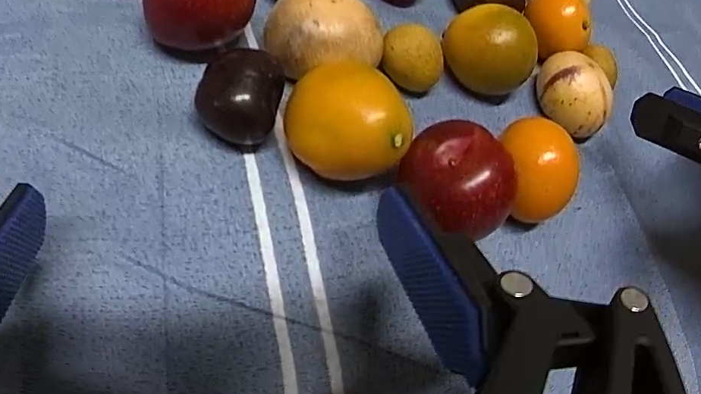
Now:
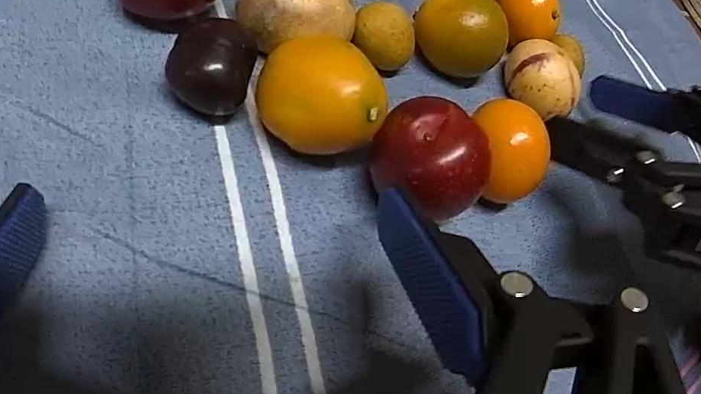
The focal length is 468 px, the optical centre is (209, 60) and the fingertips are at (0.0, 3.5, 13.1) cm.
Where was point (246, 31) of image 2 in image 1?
[273, 60]
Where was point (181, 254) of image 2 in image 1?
[210, 280]
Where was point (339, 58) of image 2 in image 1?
[364, 85]
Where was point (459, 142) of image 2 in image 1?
[483, 166]
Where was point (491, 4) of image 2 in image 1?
[520, 19]
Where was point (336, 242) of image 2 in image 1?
[363, 266]
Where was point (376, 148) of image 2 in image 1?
[402, 173]
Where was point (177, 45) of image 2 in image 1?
[206, 75]
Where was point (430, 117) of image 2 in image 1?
[455, 141]
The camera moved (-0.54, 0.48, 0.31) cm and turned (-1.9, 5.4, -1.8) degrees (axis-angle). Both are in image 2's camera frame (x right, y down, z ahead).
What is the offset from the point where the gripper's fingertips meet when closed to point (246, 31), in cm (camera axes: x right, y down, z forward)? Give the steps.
In image 1: (273, 60)
Lens distortion: small
Without the rotation = (273, 60) rotated by (1.9, -5.4, 1.8) degrees = (229, 46)
Parallax in x = 229 - 246 = -17 px
Pixels from centre = 229 - 209 = 20 px
Depth = (focal length · move right - pixels from centre · move ahead) / parallax = (468 · (-0.54) - 20 · 0.31) / (-17) = (-252.72 - 6.2) / (-17) = -258.92 / (-17) = 15.2 cm
Right of the camera = (x - centre x) · depth / focal length = (246 - 209) · 15.2 / 468 = 1.2 cm
Down from the camera = (y - centre y) · depth / focal length = (31 - 60) · 15.2 / 468 = -0.9 cm
From the fingertips = (right, down, depth) - fingertips = (1.2, -0.9, 15.2) - (0.0, 3.5, 13.1) = (1.2, -4.4, 2.1) cm
Between the fingers? no
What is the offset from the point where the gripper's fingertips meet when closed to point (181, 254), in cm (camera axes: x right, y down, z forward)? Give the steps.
In image 1: (210, 280)
Lens distortion: too large to triangulate
Depth by eye ≈ 12.2 cm
Right of the camera ≈ -0.8 cm
Down from the camera ≈ 5.4 cm
From the fingertips = (right, down, depth) - fingertips = (-0.8, 5.4, 12.2) - (0.0, 3.5, 13.1) = (-0.8, 1.9, -0.9) cm
Between the fingers? maybe
